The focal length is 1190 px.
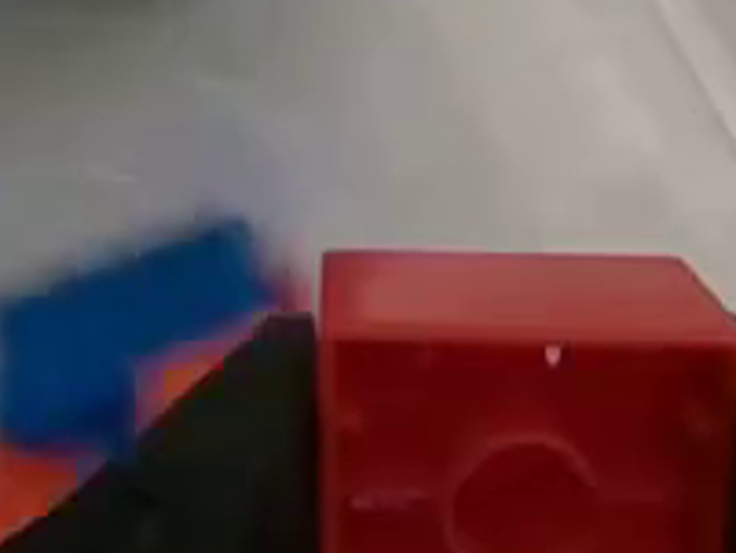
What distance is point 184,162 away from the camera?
0.328m

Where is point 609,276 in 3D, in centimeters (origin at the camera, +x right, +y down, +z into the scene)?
(2.1, 0.0, 10.3)

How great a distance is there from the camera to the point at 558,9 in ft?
1.010

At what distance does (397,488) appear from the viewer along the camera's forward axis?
0.089 m

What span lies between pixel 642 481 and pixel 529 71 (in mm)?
225

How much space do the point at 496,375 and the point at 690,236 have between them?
0.633 ft

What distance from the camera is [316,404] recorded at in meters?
0.089

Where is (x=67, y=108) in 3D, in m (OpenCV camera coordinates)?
(-0.090, -0.051, 0.352)

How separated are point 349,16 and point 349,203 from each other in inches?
2.39

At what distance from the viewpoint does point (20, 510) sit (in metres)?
0.260

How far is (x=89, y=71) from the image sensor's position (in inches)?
14.03

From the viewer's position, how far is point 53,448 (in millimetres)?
252

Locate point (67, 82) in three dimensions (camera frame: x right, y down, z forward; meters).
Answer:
(-0.091, -0.059, 0.358)

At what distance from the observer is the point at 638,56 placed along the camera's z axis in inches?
11.55

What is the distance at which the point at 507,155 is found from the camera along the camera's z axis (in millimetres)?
294
